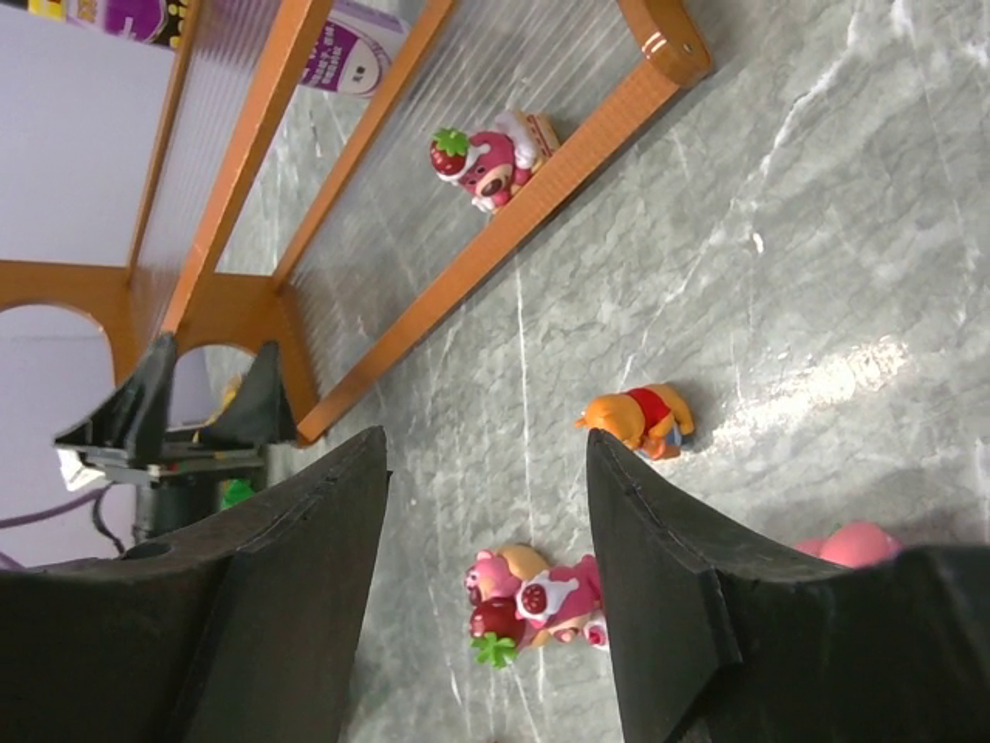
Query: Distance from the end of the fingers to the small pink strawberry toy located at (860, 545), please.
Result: ~0.13 m.
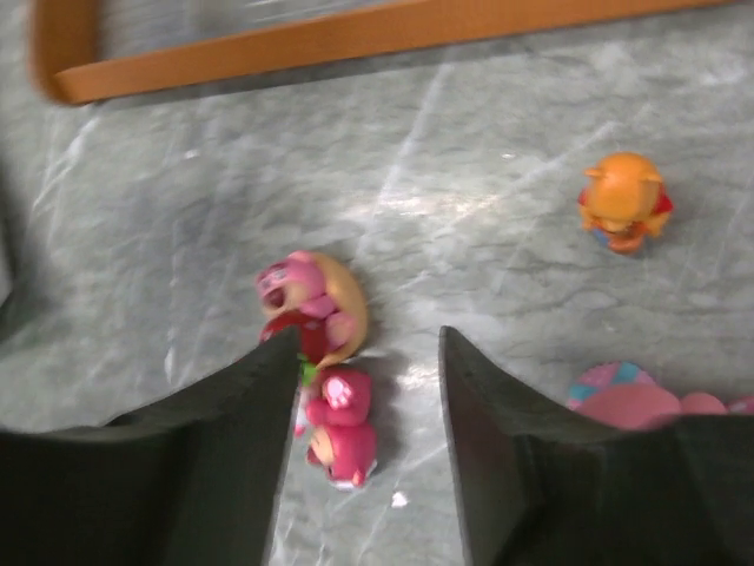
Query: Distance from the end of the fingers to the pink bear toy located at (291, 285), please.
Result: ~0.09 m.
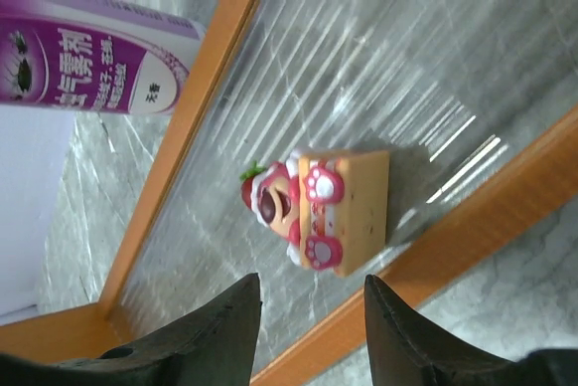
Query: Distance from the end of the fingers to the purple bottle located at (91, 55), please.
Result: ~0.17 m.
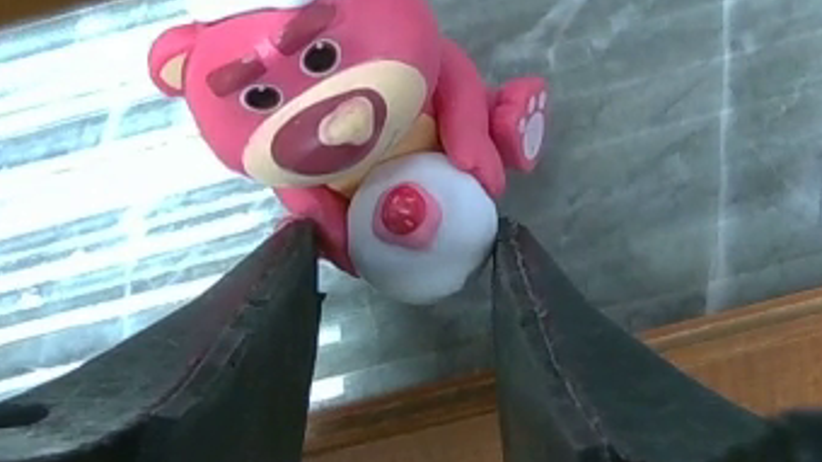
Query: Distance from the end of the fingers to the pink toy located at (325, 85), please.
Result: ~0.04 m.
